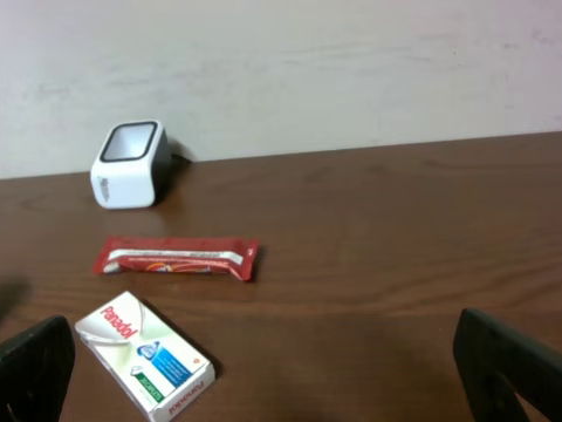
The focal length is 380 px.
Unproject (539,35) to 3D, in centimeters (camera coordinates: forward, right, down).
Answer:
(50.5, 33.1, -22.5)

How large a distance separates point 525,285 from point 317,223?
0.650 feet

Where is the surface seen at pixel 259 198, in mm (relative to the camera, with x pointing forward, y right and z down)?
(492, -29, -16)

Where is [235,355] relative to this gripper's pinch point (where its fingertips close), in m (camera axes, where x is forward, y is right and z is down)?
(0.195, -0.029, 0.077)

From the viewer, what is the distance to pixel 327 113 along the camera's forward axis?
56.9 centimetres

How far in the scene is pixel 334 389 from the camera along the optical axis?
0.259 meters

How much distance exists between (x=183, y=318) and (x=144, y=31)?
41.1cm

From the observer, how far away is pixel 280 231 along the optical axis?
42.5cm

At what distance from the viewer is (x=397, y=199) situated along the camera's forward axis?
45.7cm

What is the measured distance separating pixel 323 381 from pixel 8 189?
61.9 cm

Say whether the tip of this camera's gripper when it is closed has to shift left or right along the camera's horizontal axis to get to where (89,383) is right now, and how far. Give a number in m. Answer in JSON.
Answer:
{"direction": "left", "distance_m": 0.140}

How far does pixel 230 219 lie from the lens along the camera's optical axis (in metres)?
0.458

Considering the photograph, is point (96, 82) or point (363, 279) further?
point (96, 82)

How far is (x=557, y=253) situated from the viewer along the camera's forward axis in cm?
35.1

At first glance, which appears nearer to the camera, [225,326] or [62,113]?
[225,326]

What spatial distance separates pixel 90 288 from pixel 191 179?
0.771ft

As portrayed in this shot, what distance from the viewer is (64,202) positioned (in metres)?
0.548

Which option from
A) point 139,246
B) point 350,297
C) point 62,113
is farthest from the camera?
point 62,113

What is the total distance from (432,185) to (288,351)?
0.957 feet

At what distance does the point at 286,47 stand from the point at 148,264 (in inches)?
13.63

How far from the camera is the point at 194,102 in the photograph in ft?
1.869

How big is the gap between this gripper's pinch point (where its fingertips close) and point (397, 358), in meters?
0.214

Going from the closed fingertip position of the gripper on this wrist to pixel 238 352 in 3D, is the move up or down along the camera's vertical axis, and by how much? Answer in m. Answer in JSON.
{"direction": "down", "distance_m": 0.075}

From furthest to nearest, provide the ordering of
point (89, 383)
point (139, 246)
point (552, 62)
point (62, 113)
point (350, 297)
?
1. point (62, 113)
2. point (552, 62)
3. point (139, 246)
4. point (350, 297)
5. point (89, 383)

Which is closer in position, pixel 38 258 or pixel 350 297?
pixel 350 297

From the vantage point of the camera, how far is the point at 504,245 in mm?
368

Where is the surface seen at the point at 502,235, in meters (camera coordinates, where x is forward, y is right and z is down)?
(0.382, 0.215, 0.023)
